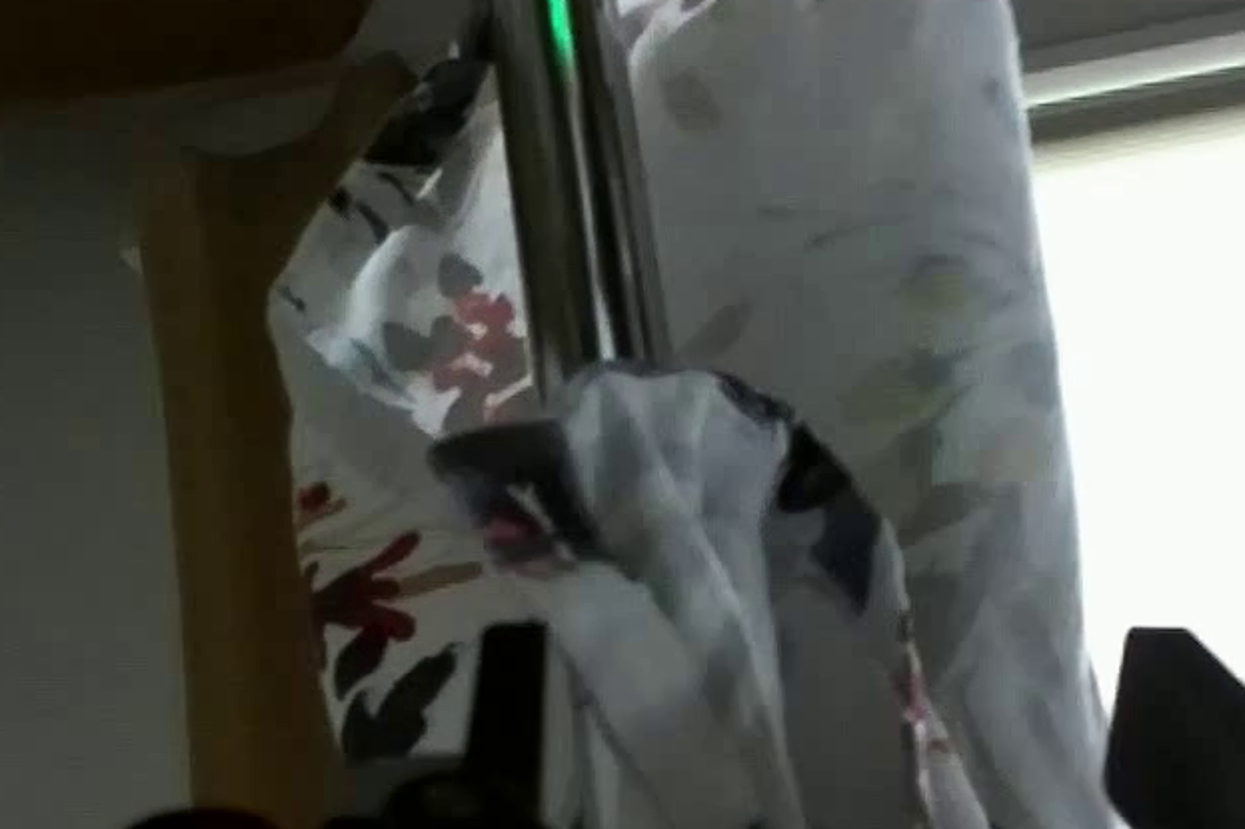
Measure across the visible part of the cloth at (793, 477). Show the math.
Real span ≈ 14.7 cm
Endpoints: (312, 591), (1059, 415)
Span in the image = sqrt((1059 - 312)^2 + (591 - 415)^2) = 767 px
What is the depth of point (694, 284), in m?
0.283
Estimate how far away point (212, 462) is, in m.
1.162
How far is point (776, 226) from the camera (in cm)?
27.7
